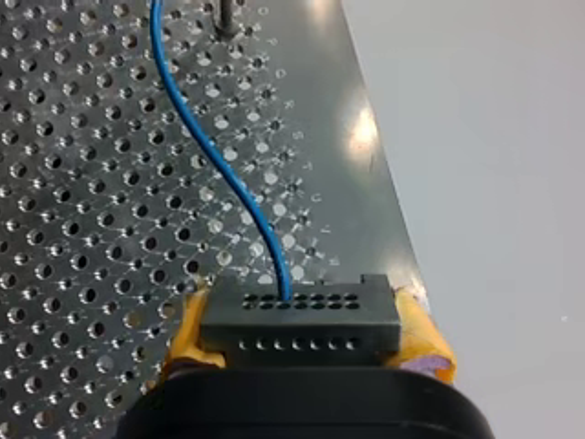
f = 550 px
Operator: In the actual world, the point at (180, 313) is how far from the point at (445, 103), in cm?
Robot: Roughly 20.8 cm.
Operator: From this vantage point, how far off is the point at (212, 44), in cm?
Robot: I'd say 33.9 cm.
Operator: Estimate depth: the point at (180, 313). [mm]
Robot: Roughly 317 mm.
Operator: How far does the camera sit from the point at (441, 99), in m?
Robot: Around 0.350 m.
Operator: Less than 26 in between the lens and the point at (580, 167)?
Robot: Yes.
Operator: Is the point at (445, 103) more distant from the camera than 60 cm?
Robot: No.
